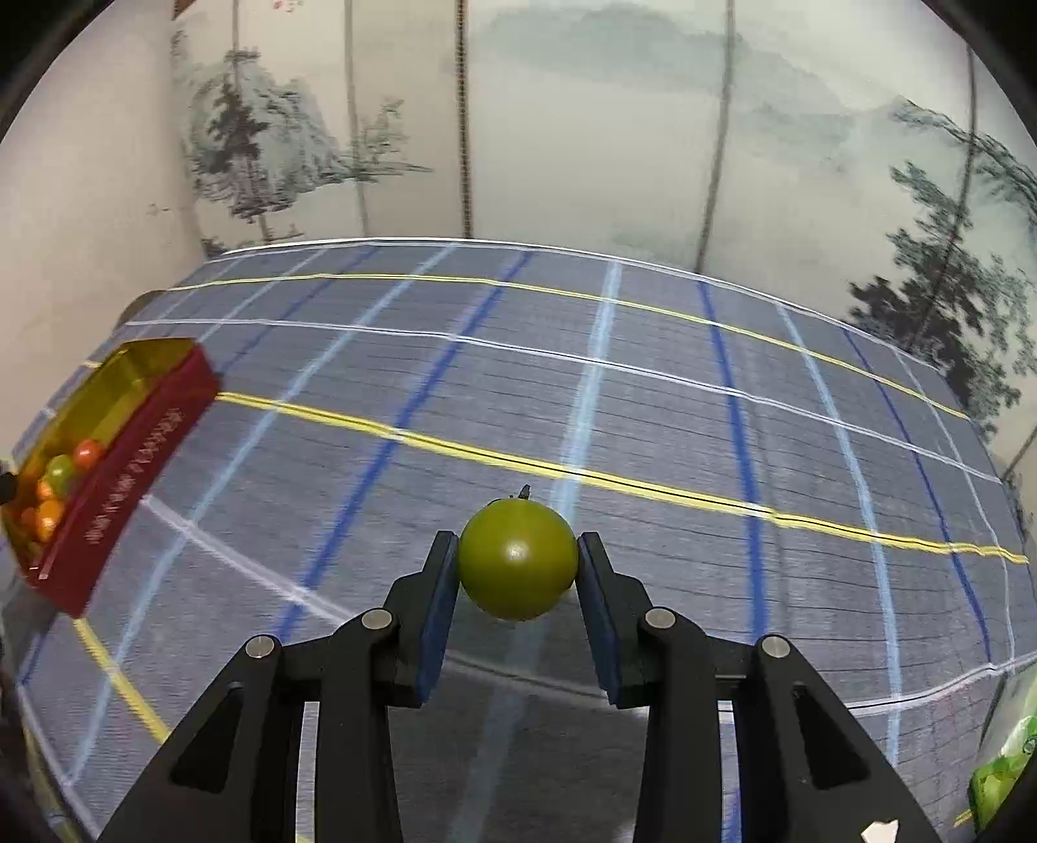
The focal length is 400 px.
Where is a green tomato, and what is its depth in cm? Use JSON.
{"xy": [517, 559], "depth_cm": 9.9}
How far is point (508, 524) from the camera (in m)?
0.104
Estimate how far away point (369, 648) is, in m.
0.066
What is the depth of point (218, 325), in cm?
35.2
